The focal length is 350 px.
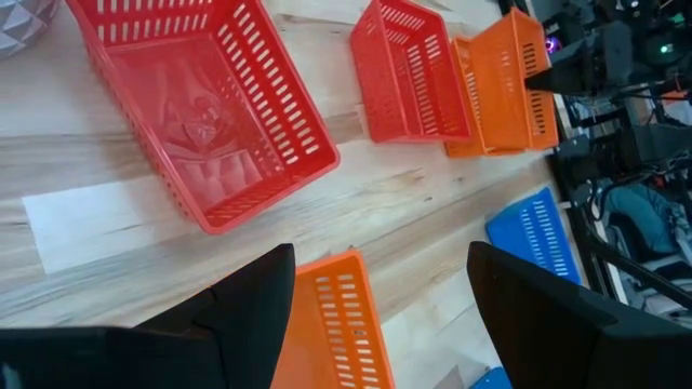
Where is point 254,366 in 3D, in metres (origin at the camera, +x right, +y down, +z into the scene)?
(-0.020, 0.036, 0.075)

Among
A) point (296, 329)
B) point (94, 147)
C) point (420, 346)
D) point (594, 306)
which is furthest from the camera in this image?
point (420, 346)

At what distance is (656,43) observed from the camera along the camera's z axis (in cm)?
36.0

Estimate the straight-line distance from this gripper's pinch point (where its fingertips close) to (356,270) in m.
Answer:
0.147

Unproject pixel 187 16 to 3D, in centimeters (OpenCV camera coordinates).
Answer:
(-11.6, -13.0, 24.9)

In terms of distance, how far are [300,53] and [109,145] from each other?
187 mm

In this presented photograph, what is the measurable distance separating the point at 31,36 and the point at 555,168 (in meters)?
0.772

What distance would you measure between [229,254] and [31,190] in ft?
0.388

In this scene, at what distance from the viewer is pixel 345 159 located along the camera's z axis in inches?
13.57

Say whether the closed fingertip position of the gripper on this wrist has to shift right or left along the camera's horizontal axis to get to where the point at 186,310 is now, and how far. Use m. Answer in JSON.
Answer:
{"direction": "left", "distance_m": 0.040}

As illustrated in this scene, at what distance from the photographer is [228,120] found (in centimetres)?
27.4

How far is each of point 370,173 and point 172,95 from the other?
193 millimetres

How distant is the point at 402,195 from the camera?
1.275ft

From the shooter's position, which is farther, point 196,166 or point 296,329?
point 296,329

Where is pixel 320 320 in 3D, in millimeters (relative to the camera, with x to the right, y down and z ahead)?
(-24, 100, 287)

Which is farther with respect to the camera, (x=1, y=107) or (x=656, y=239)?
(x=656, y=239)

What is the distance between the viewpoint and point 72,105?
21.3 cm

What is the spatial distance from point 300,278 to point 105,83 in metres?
0.192

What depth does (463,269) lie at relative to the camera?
433 mm

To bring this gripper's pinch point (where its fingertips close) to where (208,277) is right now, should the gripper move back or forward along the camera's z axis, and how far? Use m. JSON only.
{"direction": "forward", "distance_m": 0.134}

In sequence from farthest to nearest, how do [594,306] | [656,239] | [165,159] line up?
[656,239]
[165,159]
[594,306]

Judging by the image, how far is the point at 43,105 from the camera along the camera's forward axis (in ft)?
0.670

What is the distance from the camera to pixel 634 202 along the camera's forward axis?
229.7cm

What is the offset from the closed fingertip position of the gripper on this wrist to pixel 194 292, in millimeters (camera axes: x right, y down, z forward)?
(-115, 45, 126)

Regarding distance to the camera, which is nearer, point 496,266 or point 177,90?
point 496,266

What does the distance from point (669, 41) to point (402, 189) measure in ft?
1.019

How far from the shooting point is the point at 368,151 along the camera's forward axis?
0.367 m
